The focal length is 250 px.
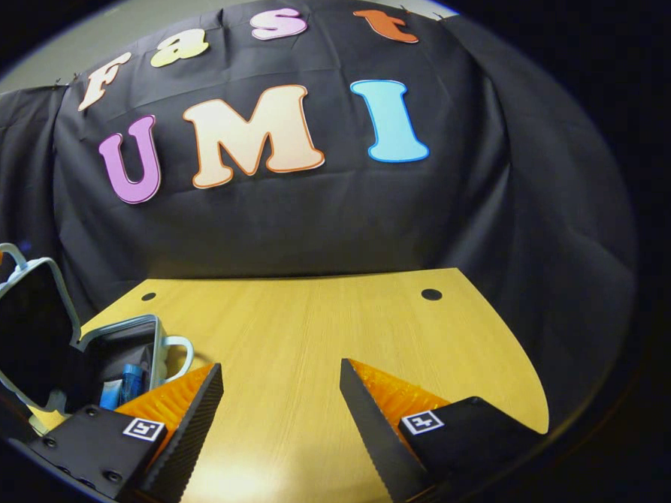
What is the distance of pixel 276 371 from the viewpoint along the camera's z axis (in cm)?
35.9

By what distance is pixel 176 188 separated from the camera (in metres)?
0.564

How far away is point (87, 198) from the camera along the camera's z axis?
0.511m

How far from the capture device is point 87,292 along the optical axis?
57.2 cm

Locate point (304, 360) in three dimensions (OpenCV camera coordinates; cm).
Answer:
(-4.7, 22.2, 38.6)

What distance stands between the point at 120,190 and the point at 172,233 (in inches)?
10.96

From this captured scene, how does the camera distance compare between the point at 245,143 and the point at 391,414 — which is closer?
the point at 391,414

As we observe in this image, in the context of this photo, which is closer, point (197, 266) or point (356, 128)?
point (356, 128)

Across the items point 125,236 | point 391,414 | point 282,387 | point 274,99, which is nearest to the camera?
point 391,414

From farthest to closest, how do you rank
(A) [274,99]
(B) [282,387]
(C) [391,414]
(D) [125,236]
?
(D) [125,236]
(A) [274,99]
(B) [282,387]
(C) [391,414]

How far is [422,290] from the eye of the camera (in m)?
0.588

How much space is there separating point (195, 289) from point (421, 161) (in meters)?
0.789

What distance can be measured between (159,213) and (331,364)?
0.678 meters

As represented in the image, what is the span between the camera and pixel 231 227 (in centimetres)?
62.2

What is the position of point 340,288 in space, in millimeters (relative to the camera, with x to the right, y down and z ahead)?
(14, 110, 621)

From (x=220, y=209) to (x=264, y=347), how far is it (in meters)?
0.437

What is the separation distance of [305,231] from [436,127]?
0.527 m

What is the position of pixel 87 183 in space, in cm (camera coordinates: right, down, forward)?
(-89.4, -32.9, 49.3)

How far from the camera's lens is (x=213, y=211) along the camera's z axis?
0.600m

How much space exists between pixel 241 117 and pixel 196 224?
383 millimetres

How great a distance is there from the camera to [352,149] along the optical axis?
1.890 feet

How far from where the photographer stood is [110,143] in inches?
18.23

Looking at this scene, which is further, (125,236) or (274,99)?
(125,236)
